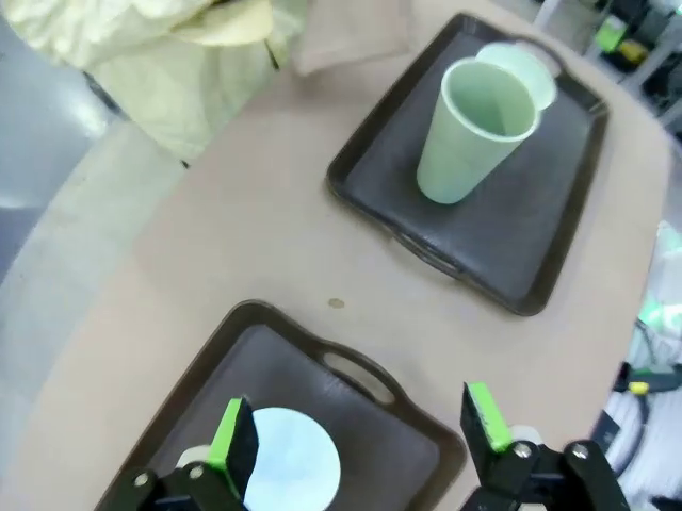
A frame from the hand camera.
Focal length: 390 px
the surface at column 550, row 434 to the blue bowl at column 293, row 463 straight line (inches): 11.7
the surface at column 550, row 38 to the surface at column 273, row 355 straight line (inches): 25.7
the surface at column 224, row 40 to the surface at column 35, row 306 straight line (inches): 60.0
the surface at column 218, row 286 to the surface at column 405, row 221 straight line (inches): 8.5
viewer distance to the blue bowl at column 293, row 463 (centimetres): 31.5
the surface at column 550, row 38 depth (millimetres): 511
